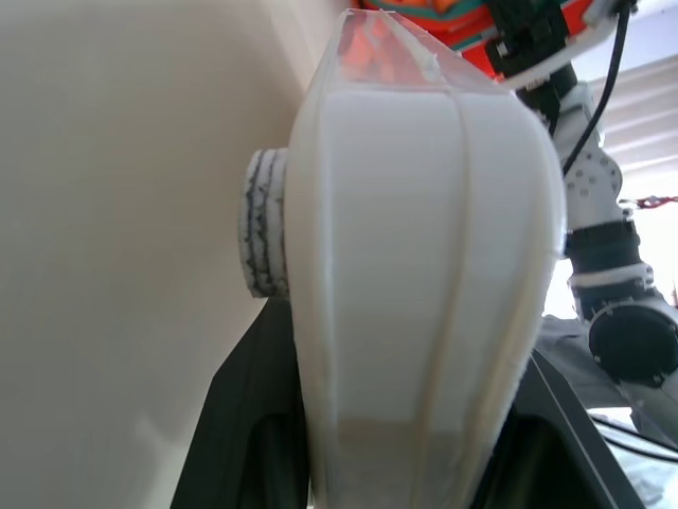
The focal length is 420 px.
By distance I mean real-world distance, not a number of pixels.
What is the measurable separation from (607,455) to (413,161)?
0.048 meters

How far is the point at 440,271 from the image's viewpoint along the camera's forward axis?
0.050 meters

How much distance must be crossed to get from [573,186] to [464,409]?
0.309m

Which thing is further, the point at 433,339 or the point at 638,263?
the point at 638,263

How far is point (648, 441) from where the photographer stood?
32.8 cm

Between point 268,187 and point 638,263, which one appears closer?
point 268,187

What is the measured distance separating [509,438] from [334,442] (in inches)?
0.96

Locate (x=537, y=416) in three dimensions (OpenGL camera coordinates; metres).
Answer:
(0.027, -0.022, -0.057)

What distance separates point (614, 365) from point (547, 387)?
0.321 metres

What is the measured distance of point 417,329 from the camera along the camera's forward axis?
0.051m

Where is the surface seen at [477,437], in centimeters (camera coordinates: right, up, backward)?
(1.8, -2.4, -5.4)

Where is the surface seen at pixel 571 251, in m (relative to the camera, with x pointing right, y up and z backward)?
(0.182, 0.003, -0.326)

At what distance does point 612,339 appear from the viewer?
31.6 cm

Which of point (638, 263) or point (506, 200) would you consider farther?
point (638, 263)

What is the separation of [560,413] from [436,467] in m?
0.019

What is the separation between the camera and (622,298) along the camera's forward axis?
0.317 meters

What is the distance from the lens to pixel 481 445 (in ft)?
0.180

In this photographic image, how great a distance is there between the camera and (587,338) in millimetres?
342

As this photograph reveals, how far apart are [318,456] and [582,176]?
320mm

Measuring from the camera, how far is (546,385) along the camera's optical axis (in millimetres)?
63

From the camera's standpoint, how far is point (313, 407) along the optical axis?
2.20 inches
